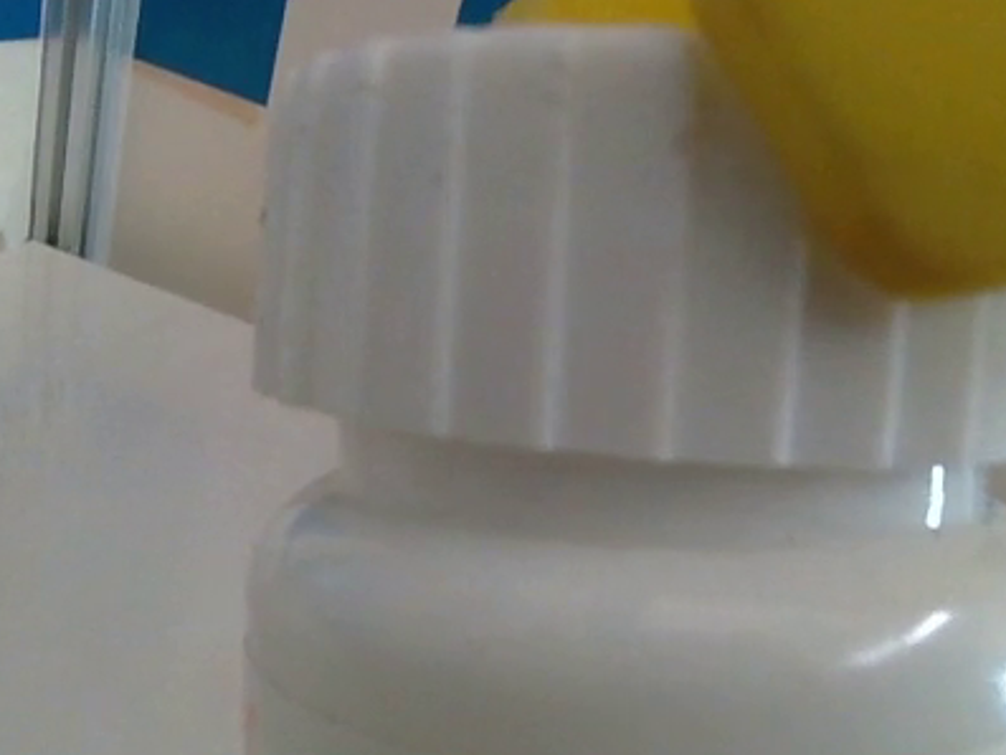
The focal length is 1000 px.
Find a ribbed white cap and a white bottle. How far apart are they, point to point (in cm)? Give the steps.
Ribbed white cap: pixel (538, 244), depth ≈ 4.0 cm
White bottle: pixel (655, 637), depth ≈ 4.1 cm
Offset across the image ≈ 1.7 cm
Depth offset = 4.1 - 4.0 = 0.1 cm
Total distance = √(offset across the image² + depth offset²) = √(1.7² + 0.1²) = 1.7 cm
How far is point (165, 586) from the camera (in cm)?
42.6
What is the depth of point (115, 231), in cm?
71.5
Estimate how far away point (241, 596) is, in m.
0.434
